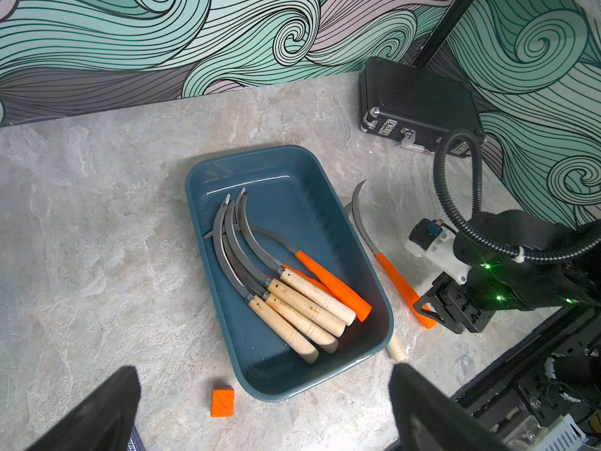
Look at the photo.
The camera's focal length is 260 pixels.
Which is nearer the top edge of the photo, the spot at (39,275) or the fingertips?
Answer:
the spot at (39,275)
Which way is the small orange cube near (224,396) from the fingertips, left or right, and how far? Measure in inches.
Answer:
left by 2.1
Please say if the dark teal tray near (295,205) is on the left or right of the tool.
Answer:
right
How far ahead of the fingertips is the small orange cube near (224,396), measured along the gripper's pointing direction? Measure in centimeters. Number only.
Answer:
14.4
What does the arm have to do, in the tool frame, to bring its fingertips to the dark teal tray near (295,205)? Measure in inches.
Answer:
right by 2.4; down by 4.1; forward by 15.8
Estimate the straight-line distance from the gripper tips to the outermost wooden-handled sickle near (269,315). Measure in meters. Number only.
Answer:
0.322
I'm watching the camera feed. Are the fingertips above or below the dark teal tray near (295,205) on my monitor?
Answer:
below
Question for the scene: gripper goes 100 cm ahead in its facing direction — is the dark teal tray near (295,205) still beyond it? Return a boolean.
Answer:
false
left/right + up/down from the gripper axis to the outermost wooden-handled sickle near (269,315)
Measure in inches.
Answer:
right by 0.3; down by 8.4
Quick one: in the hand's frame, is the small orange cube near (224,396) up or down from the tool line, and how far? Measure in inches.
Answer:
down by 10.0
